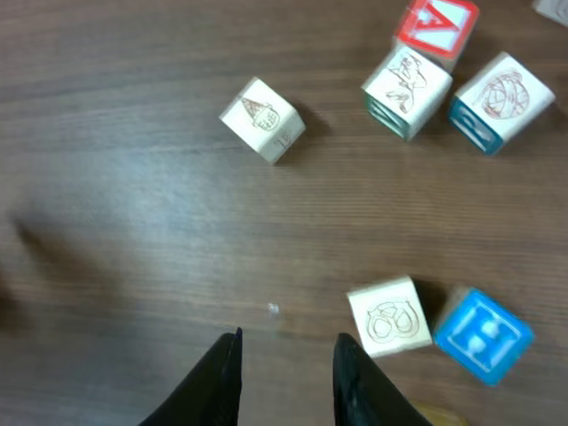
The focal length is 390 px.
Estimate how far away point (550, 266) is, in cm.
19.1
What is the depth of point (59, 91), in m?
0.272
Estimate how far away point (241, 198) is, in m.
0.232
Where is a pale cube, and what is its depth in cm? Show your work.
Position in the image: (259, 116)
Opposite edges: (238, 96), (291, 144)
Apparent size = √((291 - 238)² + (144 - 96)²) = 72 px
Physical size ≈ 3.8 cm
Distance = focal length · physical size / apparent size = 390 · 3.8 / 72 = 20.6 cm
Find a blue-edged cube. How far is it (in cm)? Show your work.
Position in the image: (481, 334)
Opposite edges: (459, 361), (501, 308)
Apparent size = √((501 - 459)² + (361 - 308)²) = 68 px
Physical size ≈ 2.9 cm
Distance = focal length · physical size / apparent size = 390 · 2.9 / 68 = 16.6 cm
